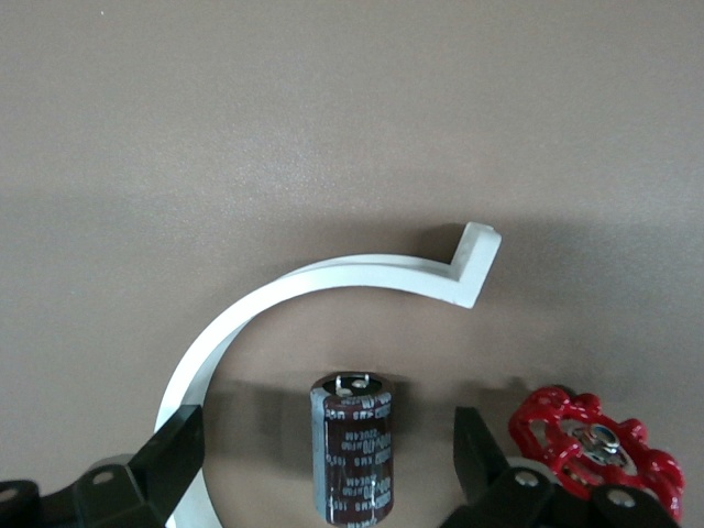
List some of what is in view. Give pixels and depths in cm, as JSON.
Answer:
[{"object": "red valve wheel", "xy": [594, 441], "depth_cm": 13.2}]

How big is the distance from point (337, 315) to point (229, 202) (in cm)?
6.1

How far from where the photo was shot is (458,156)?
0.157 metres

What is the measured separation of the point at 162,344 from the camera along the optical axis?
6.89 inches

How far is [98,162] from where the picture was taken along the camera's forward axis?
170 mm

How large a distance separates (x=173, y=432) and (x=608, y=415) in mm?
156

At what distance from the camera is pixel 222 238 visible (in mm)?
168

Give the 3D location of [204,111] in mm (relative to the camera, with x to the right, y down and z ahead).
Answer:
(-58, -61, 164)

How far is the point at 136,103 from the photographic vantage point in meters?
0.166

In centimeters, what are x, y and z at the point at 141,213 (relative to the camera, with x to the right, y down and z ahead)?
(-8.6, -2.2, 17.0)

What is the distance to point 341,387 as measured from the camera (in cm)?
15.4

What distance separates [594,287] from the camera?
158 mm

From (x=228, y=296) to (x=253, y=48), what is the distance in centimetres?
9.5

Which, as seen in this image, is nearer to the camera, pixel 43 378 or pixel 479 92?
pixel 479 92

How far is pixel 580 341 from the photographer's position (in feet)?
0.525

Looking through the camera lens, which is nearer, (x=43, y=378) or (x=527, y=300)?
(x=527, y=300)

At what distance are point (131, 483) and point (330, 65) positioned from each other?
0.146 m
